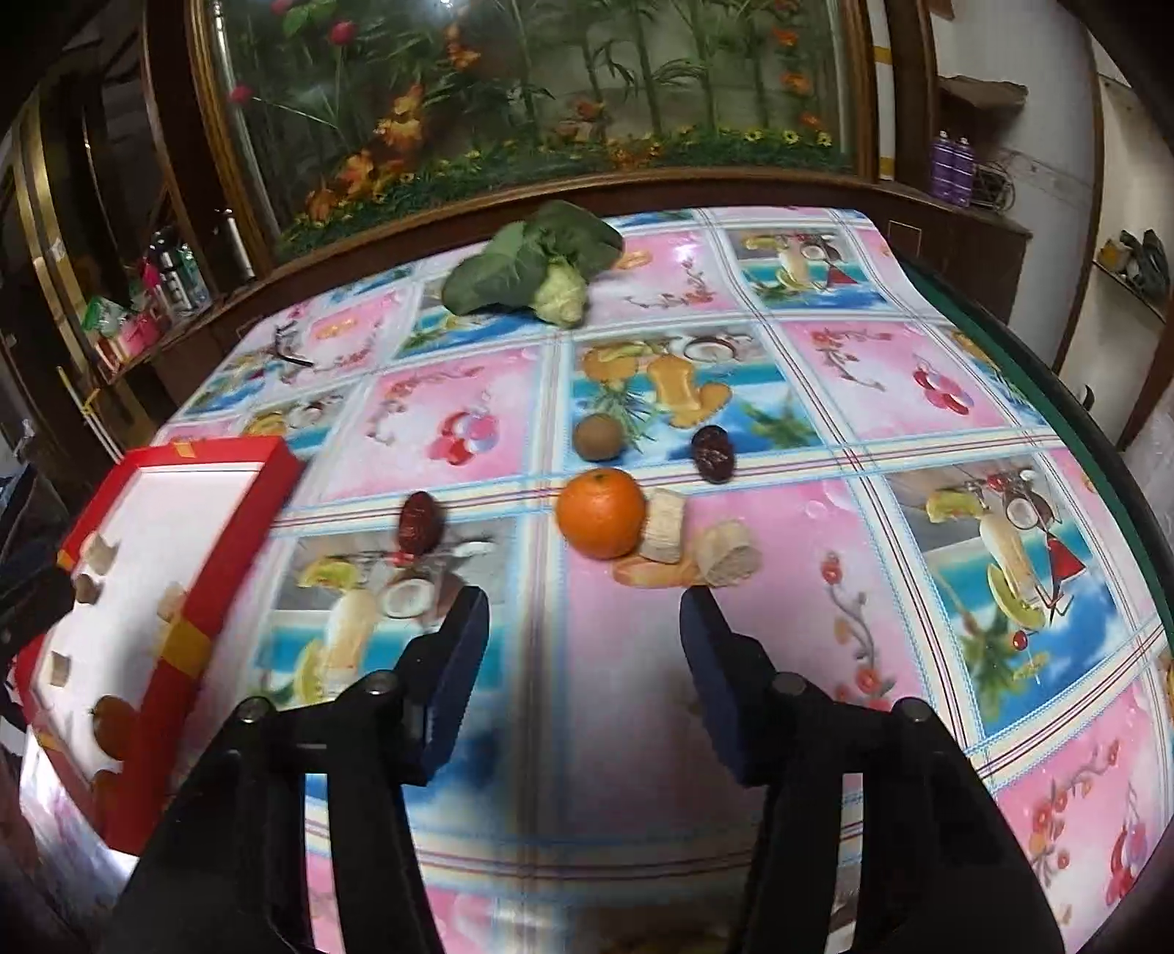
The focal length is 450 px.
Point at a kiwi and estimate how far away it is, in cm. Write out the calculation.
Location: (598, 435)
Edge pixels: (573, 447), (625, 430)
Apparent size = sqrt((625 - 573)^2 + (447 - 430)^2) = 55 px
Physical size: about 2.3 cm
Depth = focal length * physical size / apparent size = 450 * 2.3 / 55 = 18.8 cm
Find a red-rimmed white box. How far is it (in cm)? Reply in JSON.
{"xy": [219, 458], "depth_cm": 23.3}
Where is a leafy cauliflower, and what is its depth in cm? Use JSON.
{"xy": [544, 266], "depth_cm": 27.2}
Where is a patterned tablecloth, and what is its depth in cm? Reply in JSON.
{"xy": [843, 660], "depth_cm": 11.8}
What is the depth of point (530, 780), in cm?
11.0
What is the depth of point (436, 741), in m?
0.069
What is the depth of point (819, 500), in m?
0.163
